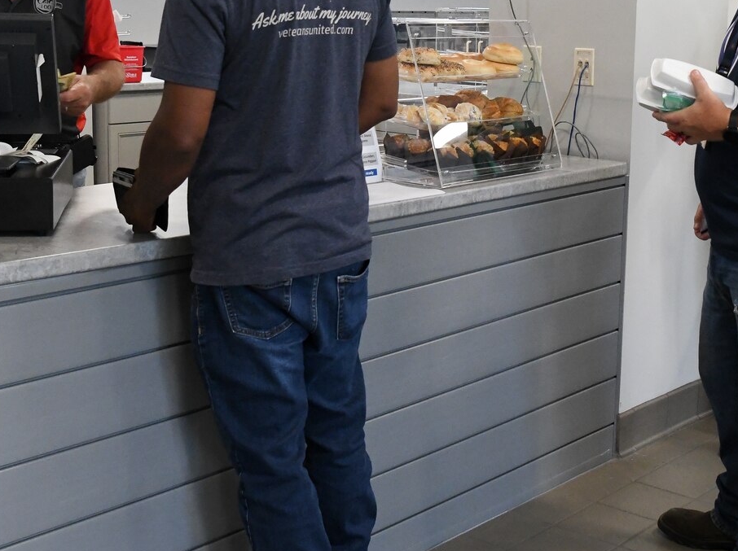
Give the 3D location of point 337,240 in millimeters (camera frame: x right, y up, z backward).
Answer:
(-54, 65, -2182)

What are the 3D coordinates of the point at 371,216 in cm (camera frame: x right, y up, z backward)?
(1, 13, -254)

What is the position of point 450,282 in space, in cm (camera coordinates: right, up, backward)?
(20, -2, -282)

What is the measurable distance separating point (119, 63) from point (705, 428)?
208 cm

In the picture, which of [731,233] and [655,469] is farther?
[655,469]

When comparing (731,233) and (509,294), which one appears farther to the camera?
(509,294)

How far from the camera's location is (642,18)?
128 inches

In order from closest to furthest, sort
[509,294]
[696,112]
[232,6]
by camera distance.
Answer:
[232,6] < [696,112] < [509,294]

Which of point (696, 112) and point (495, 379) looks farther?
point (495, 379)

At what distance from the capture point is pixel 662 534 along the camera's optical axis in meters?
2.99

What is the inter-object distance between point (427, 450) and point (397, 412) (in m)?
0.17

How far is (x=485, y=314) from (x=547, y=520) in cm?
59

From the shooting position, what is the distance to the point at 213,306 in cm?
217

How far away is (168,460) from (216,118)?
2.22 ft

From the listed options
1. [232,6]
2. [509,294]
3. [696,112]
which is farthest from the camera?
[509,294]

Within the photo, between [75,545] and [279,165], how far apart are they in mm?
766

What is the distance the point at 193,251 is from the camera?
2169mm

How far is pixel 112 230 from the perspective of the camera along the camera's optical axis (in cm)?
231

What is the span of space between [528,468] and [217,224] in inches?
55.5

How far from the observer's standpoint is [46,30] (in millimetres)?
2205

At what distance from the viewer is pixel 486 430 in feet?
9.93

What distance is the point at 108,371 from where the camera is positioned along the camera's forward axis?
221cm

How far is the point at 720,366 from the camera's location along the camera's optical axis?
2.70 meters
